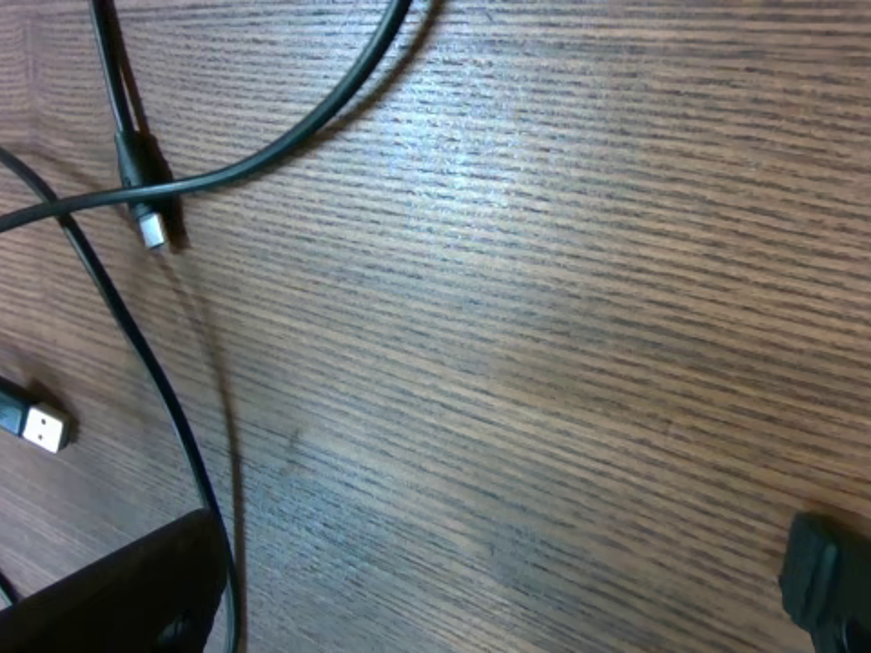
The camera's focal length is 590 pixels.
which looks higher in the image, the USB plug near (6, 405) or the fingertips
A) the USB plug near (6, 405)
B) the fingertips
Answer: A
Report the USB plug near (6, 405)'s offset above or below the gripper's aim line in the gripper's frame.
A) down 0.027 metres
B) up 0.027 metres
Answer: A
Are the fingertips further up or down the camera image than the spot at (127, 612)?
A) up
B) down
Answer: A
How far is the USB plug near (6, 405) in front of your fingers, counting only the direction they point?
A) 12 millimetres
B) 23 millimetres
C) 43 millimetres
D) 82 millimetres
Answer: D
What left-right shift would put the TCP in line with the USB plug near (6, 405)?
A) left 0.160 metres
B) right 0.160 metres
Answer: A
